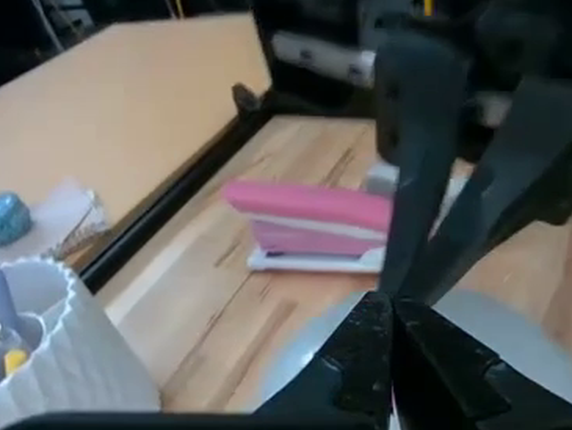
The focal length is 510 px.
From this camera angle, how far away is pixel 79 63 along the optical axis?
1087mm

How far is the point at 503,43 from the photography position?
0.147m

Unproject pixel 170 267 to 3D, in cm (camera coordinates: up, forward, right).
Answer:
(-4.8, 47.5, -10.5)

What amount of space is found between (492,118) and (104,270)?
0.406 m

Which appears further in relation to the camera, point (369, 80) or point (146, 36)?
point (146, 36)

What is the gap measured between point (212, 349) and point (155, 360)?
0.045 m

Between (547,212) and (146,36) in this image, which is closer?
(547,212)

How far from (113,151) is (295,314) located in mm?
428

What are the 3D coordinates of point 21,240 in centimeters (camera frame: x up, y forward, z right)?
(-2.9, 57.7, -28.8)

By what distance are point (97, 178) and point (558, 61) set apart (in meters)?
0.607

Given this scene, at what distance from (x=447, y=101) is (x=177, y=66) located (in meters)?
0.827

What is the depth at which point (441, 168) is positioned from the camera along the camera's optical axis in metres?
0.141

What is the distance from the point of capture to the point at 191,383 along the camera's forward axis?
365mm

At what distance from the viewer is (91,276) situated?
47.1 cm

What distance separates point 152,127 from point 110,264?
299 mm

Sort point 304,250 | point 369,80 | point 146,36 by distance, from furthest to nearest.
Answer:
point 146,36
point 304,250
point 369,80

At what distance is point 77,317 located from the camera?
0.283 meters

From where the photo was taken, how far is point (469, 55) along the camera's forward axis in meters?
0.148

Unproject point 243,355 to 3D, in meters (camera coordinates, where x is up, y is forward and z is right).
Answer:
(-0.102, 0.370, -0.030)

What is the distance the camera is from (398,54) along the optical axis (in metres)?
0.157

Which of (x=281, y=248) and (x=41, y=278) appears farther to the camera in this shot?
(x=281, y=248)

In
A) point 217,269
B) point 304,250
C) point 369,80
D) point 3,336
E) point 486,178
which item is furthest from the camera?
point 217,269

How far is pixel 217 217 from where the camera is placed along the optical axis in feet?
1.687
